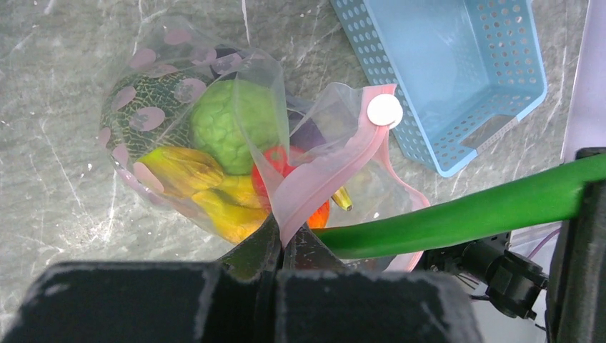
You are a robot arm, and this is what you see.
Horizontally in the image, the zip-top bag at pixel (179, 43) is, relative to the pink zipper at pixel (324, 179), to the left.
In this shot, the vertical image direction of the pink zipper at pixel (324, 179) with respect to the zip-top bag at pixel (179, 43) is down.
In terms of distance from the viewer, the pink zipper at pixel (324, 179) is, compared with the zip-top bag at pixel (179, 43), closer.
